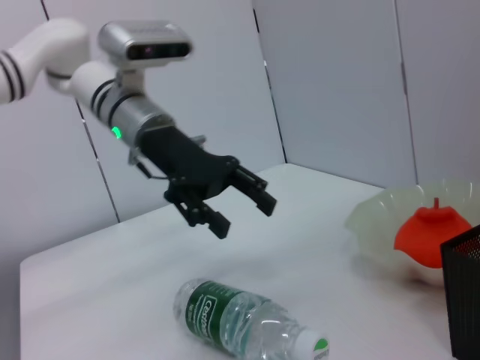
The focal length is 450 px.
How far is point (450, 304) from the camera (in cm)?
37.5
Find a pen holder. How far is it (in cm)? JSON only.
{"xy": [460, 251], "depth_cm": 36.9}
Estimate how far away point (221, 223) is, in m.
0.452
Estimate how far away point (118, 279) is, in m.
0.688
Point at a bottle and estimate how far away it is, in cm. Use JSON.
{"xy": [238, 322], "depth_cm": 43.3}
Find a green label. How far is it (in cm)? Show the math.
Pixel: (211, 298)
Endpoints: (202, 337), (218, 284)
Size in pixels = sqrt((218 - 202)^2 + (337 - 284)^2) = 55 px
Real size ≈ 5.5 cm
Distance = focal length * real size / size in pixels = 450 * 5.5 / 55 = 45.0 cm
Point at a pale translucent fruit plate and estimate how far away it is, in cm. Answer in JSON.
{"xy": [377, 217], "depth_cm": 59.9}
